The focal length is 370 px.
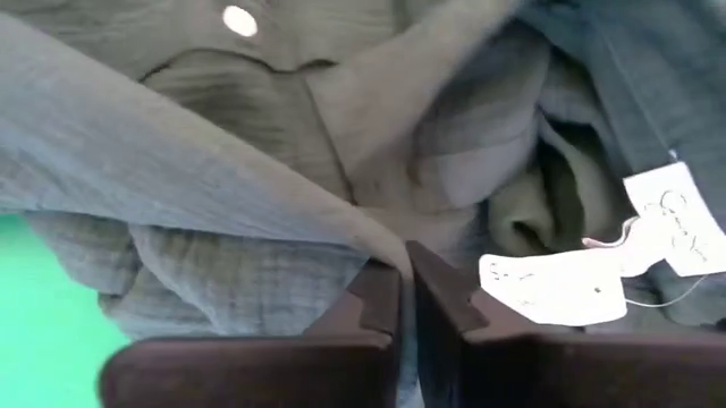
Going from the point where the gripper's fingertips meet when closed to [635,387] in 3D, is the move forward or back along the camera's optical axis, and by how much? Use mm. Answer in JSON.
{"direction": "back", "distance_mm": 74}

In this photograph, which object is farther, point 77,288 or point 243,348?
point 77,288

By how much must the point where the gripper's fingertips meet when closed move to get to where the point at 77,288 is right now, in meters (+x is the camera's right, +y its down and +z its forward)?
(-0.121, 0.015, 0.033)

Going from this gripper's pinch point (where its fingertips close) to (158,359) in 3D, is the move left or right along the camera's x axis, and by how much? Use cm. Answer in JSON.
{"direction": "left", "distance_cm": 2.9}

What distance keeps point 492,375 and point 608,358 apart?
0.019 m

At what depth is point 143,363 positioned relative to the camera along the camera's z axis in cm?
3.4

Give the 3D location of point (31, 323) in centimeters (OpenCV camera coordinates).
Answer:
(-12.4, 4.5, 13.7)

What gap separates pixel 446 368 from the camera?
6.9 centimetres

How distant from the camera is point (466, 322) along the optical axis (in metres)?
0.062

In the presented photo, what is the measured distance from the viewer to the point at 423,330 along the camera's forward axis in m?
0.084

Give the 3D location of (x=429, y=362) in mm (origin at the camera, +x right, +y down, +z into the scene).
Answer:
(15, 35, 81)

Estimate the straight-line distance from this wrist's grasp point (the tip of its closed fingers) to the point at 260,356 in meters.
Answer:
0.078

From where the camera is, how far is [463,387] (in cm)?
6.1

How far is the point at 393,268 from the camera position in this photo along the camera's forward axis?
0.086m

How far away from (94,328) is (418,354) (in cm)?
12.9

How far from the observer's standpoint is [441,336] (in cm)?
7.1

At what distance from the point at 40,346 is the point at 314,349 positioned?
159mm

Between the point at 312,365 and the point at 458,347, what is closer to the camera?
the point at 312,365

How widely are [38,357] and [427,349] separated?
148 mm

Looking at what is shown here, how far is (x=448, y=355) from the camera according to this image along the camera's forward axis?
6.8cm

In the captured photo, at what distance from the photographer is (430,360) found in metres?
0.079

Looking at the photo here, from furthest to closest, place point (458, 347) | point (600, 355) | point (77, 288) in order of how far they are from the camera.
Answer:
point (77, 288) → point (458, 347) → point (600, 355)

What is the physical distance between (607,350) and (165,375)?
4.2cm

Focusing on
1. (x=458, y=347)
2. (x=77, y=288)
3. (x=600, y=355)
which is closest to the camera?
(x=600, y=355)

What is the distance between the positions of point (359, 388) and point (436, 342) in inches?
1.73

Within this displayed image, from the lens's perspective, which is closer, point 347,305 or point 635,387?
point 635,387

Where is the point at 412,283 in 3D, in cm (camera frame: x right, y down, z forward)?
(1.3, 2.0, 9.0)
